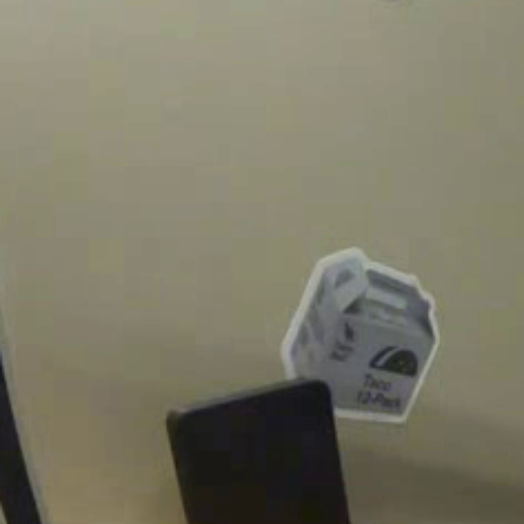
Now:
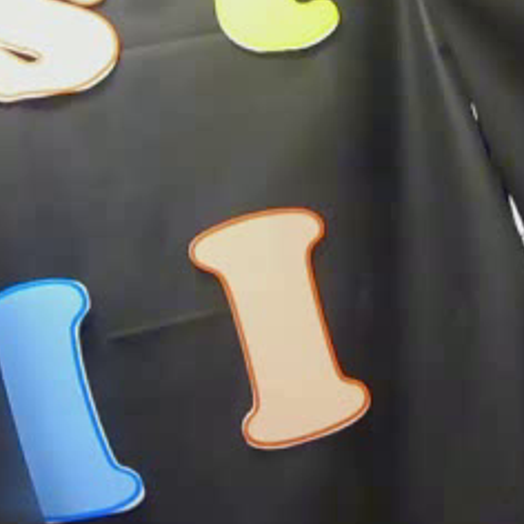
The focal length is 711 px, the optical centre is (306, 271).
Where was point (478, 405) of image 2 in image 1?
out of view
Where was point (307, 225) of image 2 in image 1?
out of view
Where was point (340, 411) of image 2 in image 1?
out of view
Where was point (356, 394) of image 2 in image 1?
out of view
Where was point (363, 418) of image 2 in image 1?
out of view
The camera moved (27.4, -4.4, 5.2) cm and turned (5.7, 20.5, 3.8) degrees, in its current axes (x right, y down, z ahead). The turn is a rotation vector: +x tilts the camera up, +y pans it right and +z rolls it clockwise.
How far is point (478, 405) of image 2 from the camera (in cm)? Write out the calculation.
Match in image 1: out of view, so can't triangulate
Estimated depth ≈ 88.9 cm
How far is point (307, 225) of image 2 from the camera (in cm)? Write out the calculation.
Match in image 1: out of view, so can't triangulate
Estimated depth ≈ 88.9 cm
